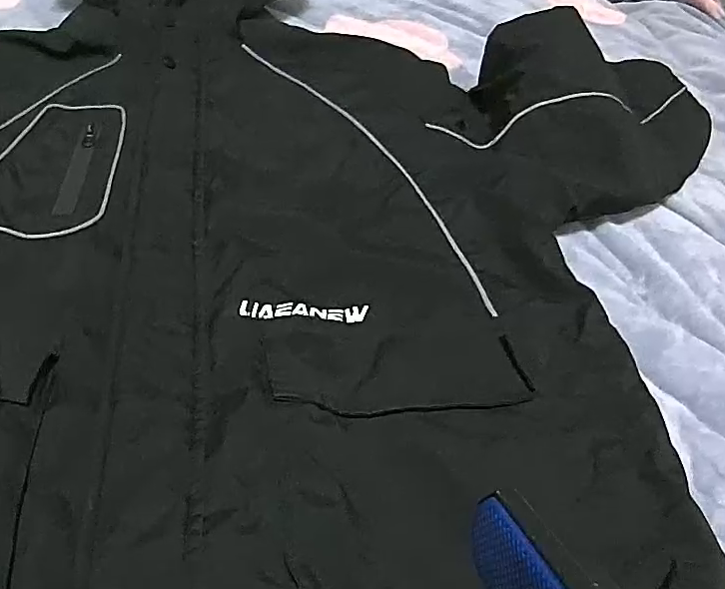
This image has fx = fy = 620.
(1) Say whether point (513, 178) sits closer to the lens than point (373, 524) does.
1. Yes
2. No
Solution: 2.
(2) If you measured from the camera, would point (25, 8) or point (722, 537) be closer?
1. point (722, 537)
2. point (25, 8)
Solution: 1.
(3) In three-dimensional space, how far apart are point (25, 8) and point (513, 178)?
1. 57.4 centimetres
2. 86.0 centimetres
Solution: 1.
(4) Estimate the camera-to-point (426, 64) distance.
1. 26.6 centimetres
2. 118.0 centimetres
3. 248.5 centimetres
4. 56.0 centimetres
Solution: 4.
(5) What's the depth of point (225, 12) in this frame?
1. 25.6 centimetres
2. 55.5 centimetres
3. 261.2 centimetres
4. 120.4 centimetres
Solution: 2.
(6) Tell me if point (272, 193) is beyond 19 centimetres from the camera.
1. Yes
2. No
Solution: 1.
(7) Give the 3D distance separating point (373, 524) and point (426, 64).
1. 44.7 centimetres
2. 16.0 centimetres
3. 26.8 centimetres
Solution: 1.
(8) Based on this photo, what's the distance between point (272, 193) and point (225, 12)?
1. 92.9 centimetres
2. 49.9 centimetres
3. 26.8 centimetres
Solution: 3.
